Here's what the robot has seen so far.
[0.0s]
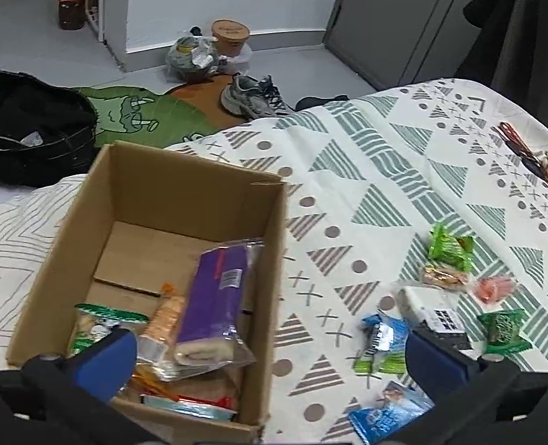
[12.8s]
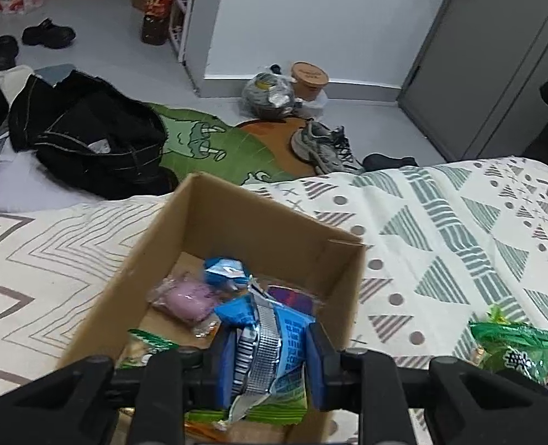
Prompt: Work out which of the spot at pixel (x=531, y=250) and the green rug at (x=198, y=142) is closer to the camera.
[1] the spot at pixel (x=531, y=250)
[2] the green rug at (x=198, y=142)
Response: [1] the spot at pixel (x=531, y=250)

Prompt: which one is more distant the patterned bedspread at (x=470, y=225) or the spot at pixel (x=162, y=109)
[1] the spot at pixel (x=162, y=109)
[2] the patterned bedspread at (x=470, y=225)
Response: [1] the spot at pixel (x=162, y=109)

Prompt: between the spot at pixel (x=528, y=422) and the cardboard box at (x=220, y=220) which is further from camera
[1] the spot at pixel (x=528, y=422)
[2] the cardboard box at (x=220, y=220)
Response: [2] the cardboard box at (x=220, y=220)

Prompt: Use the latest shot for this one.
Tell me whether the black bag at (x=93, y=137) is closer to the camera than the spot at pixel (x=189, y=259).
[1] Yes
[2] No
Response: [2] No

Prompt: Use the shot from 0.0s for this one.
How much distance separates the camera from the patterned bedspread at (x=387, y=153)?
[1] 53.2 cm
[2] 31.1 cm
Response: [1] 53.2 cm

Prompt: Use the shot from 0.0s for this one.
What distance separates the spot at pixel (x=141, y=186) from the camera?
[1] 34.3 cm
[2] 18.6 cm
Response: [1] 34.3 cm

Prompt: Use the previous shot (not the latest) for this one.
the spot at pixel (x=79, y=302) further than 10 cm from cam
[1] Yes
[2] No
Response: [1] Yes

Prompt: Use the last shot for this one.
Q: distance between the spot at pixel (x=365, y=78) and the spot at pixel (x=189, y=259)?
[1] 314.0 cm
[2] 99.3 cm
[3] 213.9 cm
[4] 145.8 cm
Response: [4] 145.8 cm

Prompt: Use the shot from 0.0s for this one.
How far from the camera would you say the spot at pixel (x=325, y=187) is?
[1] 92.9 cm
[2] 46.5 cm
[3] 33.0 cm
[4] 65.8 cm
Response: [2] 46.5 cm

